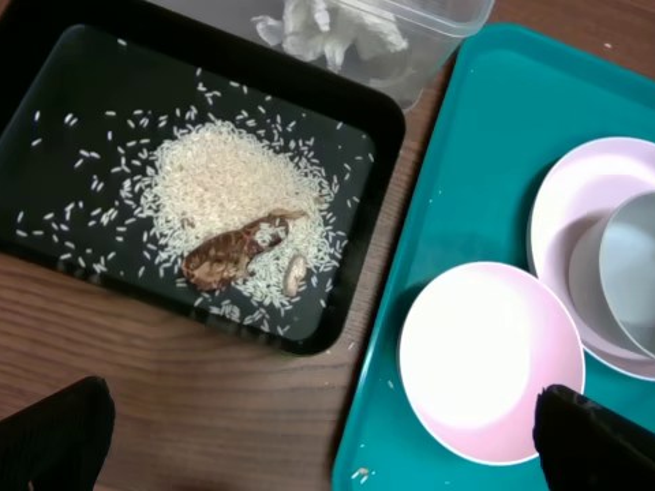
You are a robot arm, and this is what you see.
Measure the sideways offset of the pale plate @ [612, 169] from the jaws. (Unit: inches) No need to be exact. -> Around 9 inches to the right.
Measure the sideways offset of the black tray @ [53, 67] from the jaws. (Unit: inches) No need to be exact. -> Around 8 inches to the left.
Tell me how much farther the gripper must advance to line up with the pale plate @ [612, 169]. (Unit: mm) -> Around 277 millimetres forward.
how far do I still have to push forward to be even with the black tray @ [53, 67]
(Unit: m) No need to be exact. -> 0.26 metres or so.
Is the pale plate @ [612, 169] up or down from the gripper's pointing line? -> Move down.
